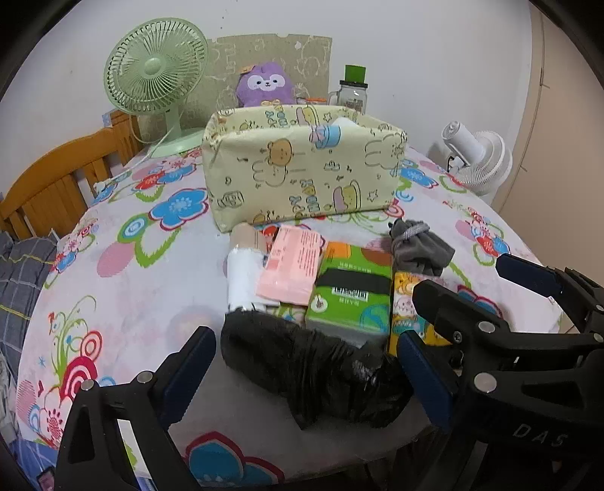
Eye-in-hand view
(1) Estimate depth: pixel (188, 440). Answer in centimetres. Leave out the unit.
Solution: 9.5
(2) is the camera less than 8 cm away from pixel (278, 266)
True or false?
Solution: false
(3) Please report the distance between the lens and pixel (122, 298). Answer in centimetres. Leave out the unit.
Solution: 16.0
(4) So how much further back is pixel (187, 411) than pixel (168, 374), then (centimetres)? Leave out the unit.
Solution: 4.0
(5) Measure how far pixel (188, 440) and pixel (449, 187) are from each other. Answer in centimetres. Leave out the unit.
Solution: 47.3
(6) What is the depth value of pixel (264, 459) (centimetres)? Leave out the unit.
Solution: 9.4
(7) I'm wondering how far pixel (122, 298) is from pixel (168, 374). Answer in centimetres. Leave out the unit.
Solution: 14.7
